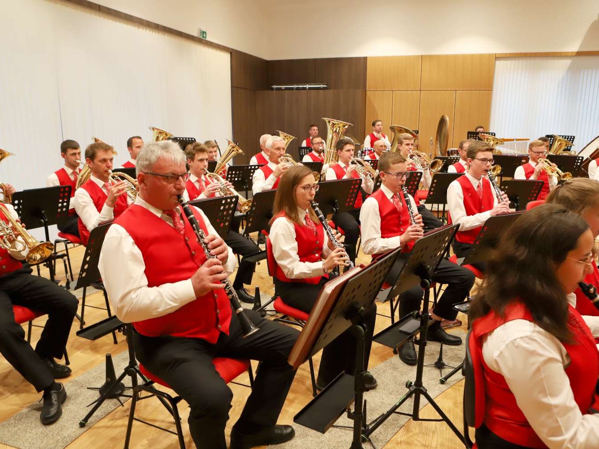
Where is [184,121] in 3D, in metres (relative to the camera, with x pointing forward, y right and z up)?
(9.79, -2.50, 2.26)

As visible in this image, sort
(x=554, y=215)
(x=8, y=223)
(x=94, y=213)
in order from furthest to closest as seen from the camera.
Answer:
(x=94, y=213) > (x=8, y=223) > (x=554, y=215)

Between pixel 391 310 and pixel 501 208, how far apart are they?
4.17 ft

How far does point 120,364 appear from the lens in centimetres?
334

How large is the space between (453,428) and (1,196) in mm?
5655

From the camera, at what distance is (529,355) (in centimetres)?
131

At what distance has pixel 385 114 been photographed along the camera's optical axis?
482 inches

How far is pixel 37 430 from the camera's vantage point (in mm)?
2637

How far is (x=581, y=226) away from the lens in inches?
57.2

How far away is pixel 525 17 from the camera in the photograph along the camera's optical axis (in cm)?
1090

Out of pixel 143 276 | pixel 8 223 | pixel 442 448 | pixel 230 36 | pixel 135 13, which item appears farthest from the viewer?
pixel 230 36

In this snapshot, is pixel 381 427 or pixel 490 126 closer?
pixel 381 427

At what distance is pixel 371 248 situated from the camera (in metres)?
3.48

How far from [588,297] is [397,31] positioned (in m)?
11.7

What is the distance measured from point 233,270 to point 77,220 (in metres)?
2.77

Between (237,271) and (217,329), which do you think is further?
(237,271)

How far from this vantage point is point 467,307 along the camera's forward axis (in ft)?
10.2

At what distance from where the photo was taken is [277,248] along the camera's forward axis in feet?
9.59

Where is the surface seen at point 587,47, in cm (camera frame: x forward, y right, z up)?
(1069, 693, 426)

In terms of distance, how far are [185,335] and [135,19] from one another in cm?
754

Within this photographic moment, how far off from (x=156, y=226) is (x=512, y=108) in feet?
38.3

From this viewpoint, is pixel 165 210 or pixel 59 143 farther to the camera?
pixel 59 143

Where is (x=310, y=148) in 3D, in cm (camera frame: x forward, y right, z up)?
(929, 23, 158)
